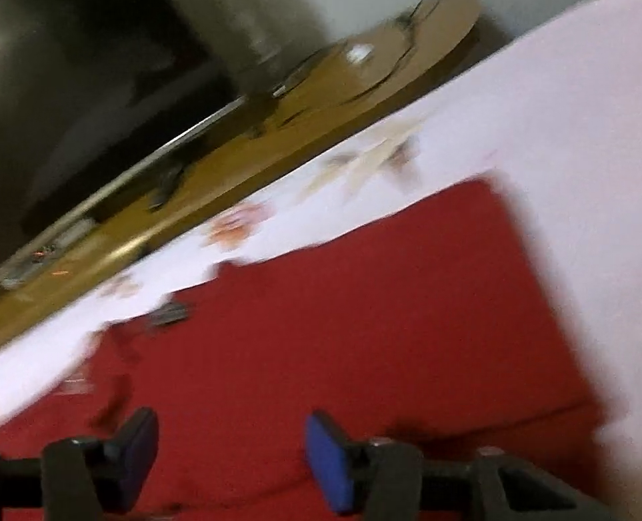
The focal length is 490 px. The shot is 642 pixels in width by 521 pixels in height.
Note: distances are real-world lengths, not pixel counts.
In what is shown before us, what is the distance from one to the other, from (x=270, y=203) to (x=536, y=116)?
9.54 inches

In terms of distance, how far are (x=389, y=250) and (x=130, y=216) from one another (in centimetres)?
72.1

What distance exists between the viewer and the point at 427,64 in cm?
76.0

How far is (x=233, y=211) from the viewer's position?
18.59 inches

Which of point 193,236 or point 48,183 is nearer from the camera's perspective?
point 193,236

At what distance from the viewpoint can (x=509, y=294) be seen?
23.5cm

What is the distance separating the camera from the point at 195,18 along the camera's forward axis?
2.833 feet

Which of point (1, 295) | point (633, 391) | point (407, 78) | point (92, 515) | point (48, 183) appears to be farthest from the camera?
point (1, 295)

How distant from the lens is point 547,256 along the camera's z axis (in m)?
0.251

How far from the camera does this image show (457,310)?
0.804 ft

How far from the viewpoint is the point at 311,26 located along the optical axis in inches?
41.17

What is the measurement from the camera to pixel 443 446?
0.633 feet

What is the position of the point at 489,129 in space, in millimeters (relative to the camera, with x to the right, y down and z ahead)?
(133, -102, 362)

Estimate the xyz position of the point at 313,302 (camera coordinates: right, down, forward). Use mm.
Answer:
(-4, 26, 304)

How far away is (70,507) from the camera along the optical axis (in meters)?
0.063

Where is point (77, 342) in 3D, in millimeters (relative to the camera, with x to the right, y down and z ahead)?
(-235, 78, 438)

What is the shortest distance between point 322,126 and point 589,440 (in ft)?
2.184

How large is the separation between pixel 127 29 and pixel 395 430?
805 mm

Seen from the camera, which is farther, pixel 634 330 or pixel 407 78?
pixel 407 78

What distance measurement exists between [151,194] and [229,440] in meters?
0.749

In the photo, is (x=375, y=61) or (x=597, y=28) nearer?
(x=597, y=28)

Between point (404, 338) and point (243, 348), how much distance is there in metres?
0.109

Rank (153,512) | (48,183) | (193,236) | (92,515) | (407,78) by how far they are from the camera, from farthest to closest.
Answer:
(48,183) > (407,78) > (193,236) > (153,512) > (92,515)
